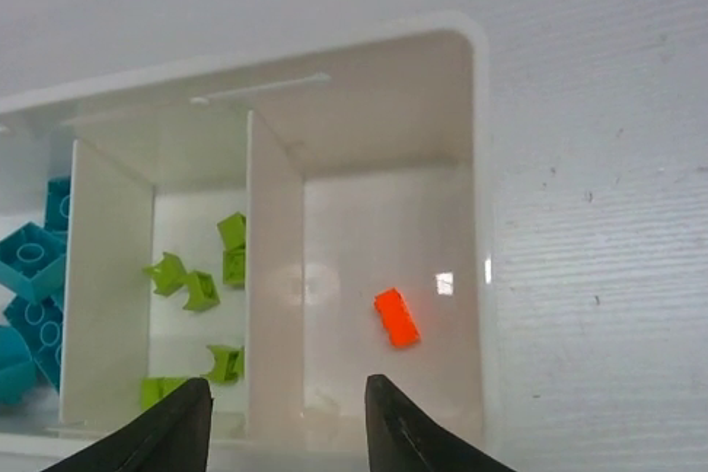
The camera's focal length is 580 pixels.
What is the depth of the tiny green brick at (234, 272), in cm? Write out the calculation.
Real span ≈ 1.8 cm
Opposite edges: (234, 249), (234, 286)
Span in the image = 286 - 249 = 37 px
Distance = focal length × real span / span in the image = 580 × 1.8 / 37 = 28.2 cm
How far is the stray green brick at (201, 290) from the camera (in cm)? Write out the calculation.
Real span ≈ 1.9 cm
Opposite edges: (201, 273), (201, 311)
Span in the image = 311 - 273 = 38 px
Distance = focal length × real span / span in the image = 580 × 1.9 / 38 = 29.0 cm
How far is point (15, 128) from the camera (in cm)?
25.0
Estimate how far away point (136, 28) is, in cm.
33.6
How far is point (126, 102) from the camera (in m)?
0.23
